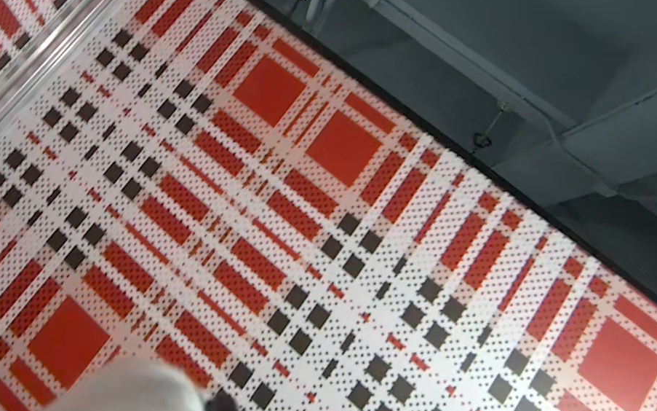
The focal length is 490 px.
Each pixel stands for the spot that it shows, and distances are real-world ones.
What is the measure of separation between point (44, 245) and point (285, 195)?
11.69 inches

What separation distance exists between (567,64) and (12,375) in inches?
119.81

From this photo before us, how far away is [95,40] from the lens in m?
0.582

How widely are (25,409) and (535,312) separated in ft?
1.890

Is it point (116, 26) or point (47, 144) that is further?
point (116, 26)

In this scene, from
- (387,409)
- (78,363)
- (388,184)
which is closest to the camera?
(78,363)

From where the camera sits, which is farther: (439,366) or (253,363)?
(439,366)

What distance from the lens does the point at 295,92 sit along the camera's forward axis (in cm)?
62.8

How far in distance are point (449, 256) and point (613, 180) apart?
8.733 feet

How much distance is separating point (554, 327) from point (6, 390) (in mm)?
613

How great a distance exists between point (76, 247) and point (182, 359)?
6.84 inches

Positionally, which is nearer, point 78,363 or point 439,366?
point 78,363

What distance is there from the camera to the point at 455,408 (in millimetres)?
607

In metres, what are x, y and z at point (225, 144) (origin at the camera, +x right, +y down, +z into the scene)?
(-0.129, -0.071, 0.597)

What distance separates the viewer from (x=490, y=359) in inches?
24.57

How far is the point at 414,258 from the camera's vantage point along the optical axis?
0.624 meters

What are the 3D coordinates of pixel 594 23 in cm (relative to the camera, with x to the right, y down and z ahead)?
(132.9, -91.5, 297.1)

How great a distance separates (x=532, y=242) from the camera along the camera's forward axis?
65.8 centimetres

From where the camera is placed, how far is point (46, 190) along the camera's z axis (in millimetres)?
538

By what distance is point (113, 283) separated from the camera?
542mm

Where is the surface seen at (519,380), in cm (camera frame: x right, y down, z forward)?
(19.0, 17.1, 62.8)

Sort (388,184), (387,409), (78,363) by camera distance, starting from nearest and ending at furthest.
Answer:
(78,363)
(387,409)
(388,184)

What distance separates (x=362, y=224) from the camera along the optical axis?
0.617 metres
